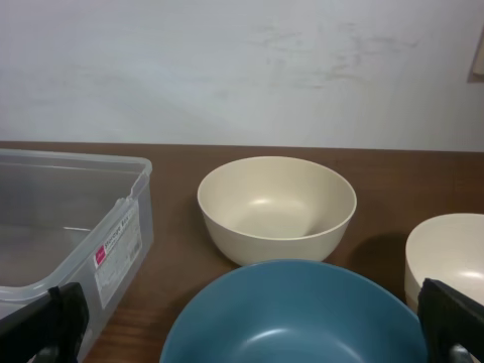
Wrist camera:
For the TCP to aim directly at the blue bowl at 290,311, the required in-plane correction is 4cm right and 13cm down.
The gap from the gripper tips to the container at 48,210 is around 38cm.
The label at 116,255 lies ahead of the gripper tips, along the gripper axis, by 16cm.
